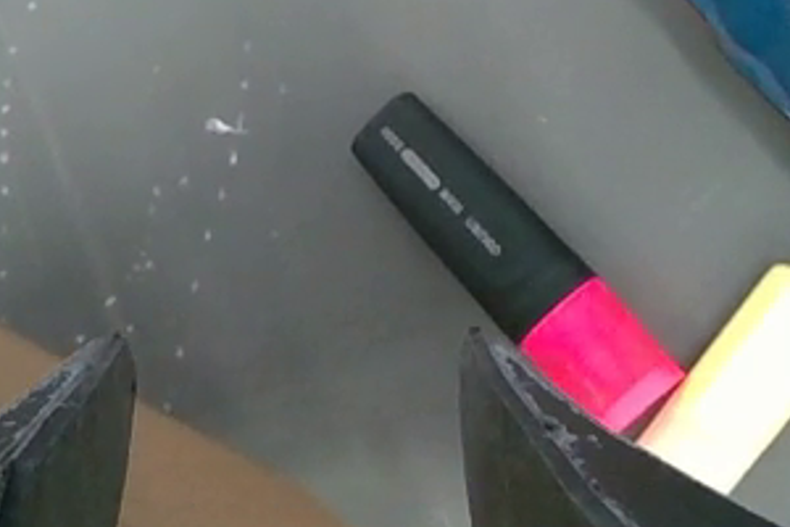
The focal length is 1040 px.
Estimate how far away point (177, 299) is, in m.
0.315
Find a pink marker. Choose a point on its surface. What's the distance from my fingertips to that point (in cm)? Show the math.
Where the fingertips would meet: pixel (295, 357), depth ≈ 14.9 cm
Pink marker: pixel (541, 293), depth ≈ 25.9 cm
Ahead = object depth - fingertip depth = 25.9 - 14.9 = 11.0 cm
Right of the fingertips ≈ 5.9 cm
Down from the fingertips ≈ -0.1 cm
Straight-line distance = sqrt(ahead^2 + right^2 + down^2) = sqrt(11.0^2 + 5.9^2 + (-0.1)^2) = 12.5 cm
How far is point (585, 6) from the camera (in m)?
0.278
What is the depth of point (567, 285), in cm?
25.7
